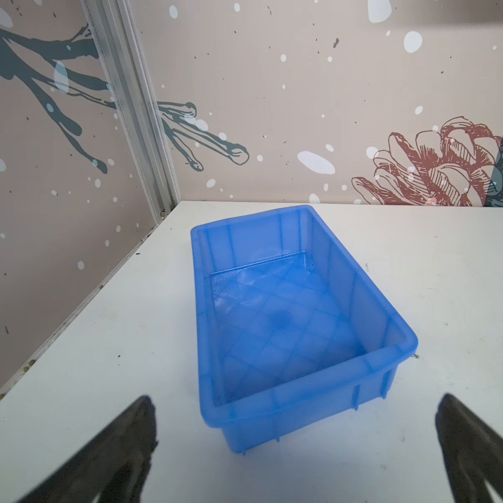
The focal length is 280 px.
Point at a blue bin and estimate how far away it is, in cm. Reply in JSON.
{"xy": [306, 392], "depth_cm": 15.5}
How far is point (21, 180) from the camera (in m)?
0.291
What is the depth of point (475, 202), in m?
0.471
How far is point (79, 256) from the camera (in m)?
0.362
